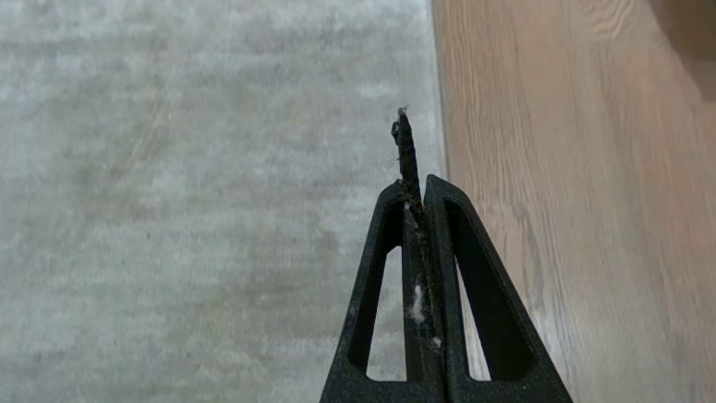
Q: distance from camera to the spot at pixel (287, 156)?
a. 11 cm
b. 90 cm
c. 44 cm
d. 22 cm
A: b
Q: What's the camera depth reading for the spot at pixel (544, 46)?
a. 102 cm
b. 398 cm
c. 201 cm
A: a
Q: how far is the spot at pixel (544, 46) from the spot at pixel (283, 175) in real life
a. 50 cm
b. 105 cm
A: a
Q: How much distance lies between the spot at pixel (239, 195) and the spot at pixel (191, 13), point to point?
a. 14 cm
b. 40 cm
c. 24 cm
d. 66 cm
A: b
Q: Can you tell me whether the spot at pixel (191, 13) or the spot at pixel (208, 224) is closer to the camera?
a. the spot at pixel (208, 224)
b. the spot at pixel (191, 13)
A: a
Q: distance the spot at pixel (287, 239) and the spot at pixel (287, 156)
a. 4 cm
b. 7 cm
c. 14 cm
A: c
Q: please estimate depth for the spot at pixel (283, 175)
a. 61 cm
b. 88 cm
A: b
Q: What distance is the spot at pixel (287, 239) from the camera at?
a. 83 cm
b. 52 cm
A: a
